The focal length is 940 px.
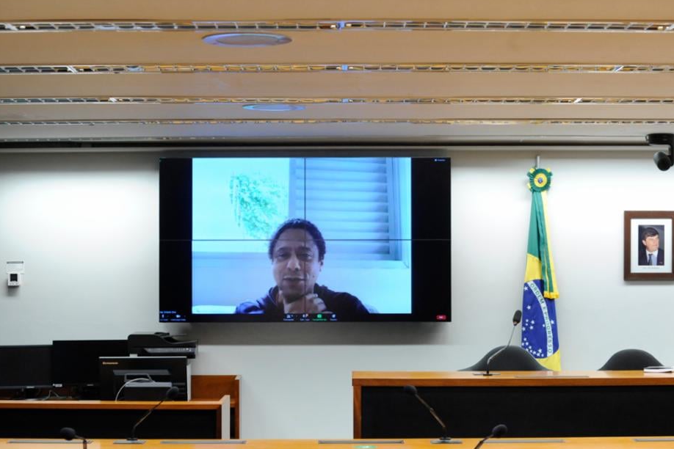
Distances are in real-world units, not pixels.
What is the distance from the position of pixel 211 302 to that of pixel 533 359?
2883mm

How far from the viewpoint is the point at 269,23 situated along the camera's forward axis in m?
4.19

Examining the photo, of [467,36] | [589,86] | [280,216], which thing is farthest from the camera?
[280,216]

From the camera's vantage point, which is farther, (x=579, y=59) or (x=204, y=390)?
(x=204, y=390)

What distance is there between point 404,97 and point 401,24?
1878mm

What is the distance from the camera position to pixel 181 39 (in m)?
4.49

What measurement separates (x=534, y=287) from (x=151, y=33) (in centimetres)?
515

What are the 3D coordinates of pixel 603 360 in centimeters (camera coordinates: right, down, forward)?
(246, 126, 867)

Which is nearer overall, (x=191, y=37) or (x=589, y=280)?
(x=191, y=37)

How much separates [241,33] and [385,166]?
4125mm

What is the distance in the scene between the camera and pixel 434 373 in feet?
21.5

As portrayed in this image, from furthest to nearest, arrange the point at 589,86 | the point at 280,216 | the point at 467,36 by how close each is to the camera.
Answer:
the point at 280,216, the point at 589,86, the point at 467,36

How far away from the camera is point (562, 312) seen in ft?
28.6

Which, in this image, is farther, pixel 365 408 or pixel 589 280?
pixel 589 280

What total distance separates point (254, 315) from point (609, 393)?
10.9 feet

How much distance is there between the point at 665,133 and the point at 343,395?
11.9 feet

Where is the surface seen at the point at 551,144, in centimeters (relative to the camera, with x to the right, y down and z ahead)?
(193, -72, 848)

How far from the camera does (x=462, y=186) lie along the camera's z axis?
872 cm

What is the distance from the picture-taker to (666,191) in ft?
28.9

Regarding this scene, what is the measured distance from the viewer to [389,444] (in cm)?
505

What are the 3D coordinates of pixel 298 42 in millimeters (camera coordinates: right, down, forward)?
(-185, -875, 4517)

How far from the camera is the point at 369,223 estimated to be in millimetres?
8413

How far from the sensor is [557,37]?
4.46m
